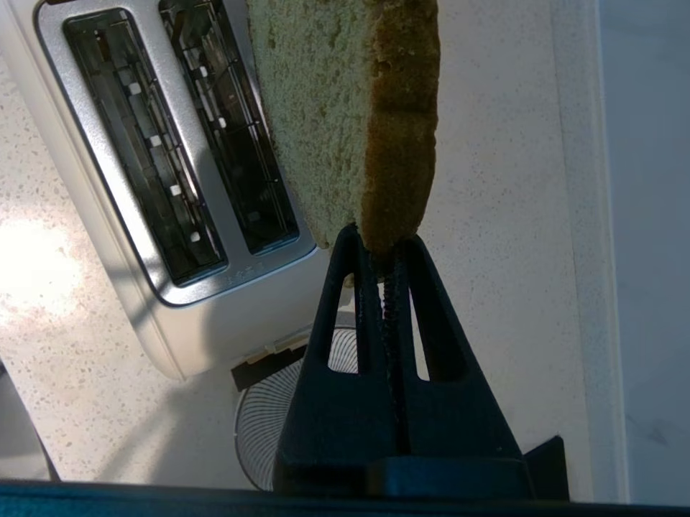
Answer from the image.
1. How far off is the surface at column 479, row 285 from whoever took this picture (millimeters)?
518
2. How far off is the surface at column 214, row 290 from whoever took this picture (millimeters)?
240
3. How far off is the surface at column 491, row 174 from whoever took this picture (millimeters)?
495
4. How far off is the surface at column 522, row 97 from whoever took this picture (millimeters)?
489
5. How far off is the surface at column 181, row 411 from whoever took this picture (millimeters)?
407
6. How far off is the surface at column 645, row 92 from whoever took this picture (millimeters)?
443
